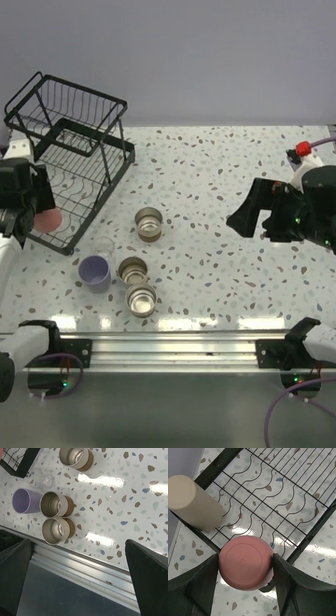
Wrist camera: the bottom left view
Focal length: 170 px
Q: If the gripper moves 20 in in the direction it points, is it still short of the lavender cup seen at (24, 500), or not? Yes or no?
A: no
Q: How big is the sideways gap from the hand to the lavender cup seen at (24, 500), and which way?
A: 17.7 cm to the left
